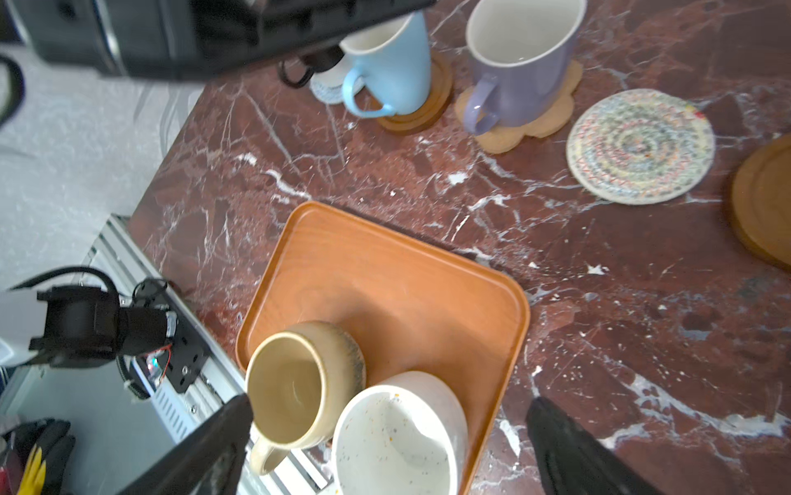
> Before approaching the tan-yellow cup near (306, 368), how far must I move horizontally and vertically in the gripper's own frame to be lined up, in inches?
left by 3.2 inches, down by 6.0 inches
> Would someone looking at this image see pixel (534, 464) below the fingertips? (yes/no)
yes
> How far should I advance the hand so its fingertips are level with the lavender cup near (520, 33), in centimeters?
approx. 27.9 centimeters
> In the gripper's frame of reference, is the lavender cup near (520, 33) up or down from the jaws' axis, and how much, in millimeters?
up by 142 millimeters
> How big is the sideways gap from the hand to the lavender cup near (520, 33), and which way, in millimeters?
right by 141 millimeters
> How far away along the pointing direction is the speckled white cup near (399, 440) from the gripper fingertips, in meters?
approx. 0.102 meters
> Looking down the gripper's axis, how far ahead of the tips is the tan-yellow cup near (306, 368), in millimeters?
approx. 152 millimeters
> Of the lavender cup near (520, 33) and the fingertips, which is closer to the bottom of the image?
the fingertips
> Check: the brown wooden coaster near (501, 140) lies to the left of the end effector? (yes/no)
no
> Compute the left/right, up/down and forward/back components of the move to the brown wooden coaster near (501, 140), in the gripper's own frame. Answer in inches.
right by 5.1 inches, up by 2.0 inches, forward by 10.1 inches
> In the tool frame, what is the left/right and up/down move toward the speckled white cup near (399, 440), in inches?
right by 0.7 inches, down by 7.4 inches
